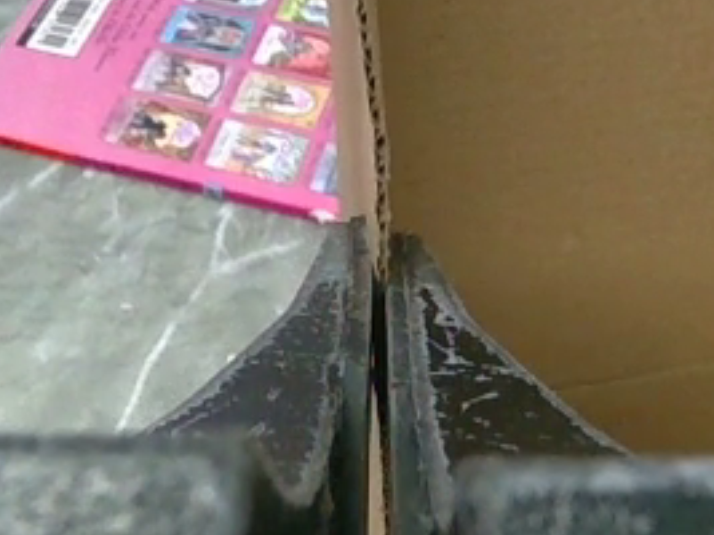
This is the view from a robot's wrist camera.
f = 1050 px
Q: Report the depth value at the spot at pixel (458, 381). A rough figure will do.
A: 0.09 m
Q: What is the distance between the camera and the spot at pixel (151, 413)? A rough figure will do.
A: 0.31 m
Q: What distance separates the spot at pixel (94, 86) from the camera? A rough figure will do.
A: 0.37 m
